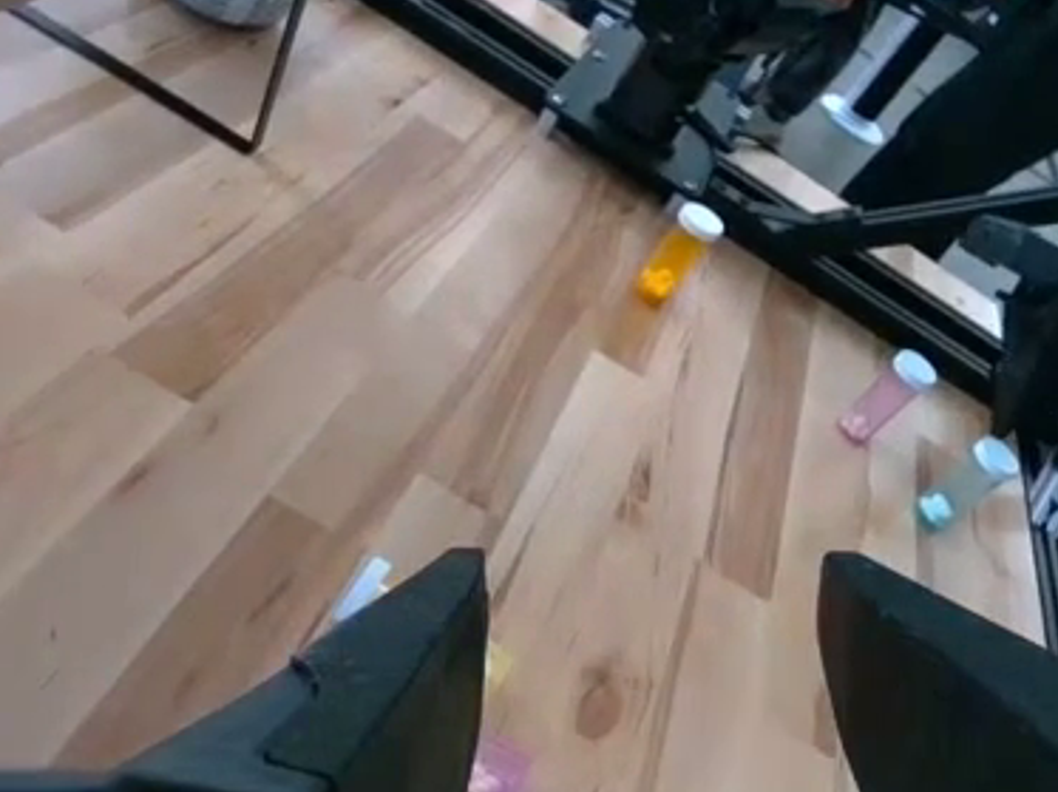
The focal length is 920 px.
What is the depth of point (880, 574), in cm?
9.8
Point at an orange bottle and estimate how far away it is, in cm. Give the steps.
Location: (699, 228)
Edge pixels: (641, 296), (708, 212)
Apparent size = sqrt((708 - 641)**2 + (296 - 212)**2) = 107 px
True size ~ 6.5 cm
Depth = focal length * true size / apparent size = 920 * 6.5 / 107 = 55.9 cm
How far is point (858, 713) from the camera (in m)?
0.094
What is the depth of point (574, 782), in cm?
33.9
